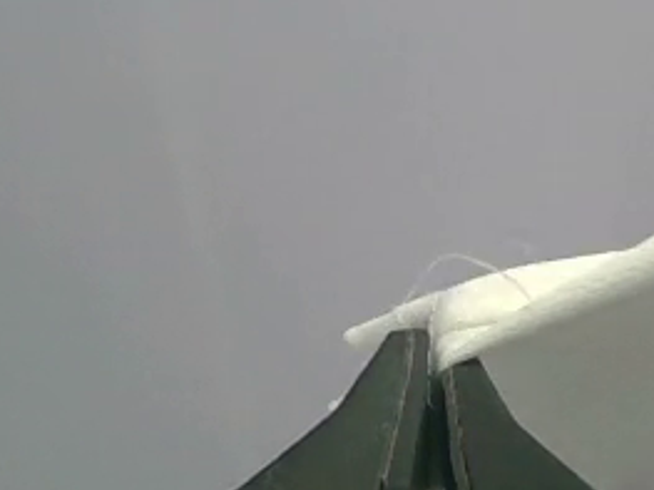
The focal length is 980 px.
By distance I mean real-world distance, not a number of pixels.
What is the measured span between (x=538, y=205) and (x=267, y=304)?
0.158 m

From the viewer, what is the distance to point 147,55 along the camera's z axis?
1.317 feet

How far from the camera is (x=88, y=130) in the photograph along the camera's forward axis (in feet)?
1.320

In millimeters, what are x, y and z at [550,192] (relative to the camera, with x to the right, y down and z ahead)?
(121, -28, 518)

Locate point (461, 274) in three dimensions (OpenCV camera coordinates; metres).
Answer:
(0.072, 0.016, 0.516)

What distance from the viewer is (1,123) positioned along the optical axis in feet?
1.274

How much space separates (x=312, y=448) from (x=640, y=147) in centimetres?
47.6

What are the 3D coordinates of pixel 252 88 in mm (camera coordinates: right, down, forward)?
(-31, -67, 424)

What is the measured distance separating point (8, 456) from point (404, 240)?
20.6 cm

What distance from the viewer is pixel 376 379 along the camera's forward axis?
0.394ft

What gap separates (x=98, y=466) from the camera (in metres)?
0.464

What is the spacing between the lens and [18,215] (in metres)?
0.402

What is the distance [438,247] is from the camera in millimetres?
501

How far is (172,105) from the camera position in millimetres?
413

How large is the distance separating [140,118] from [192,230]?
0.183 feet

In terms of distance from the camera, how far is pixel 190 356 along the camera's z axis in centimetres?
46.2
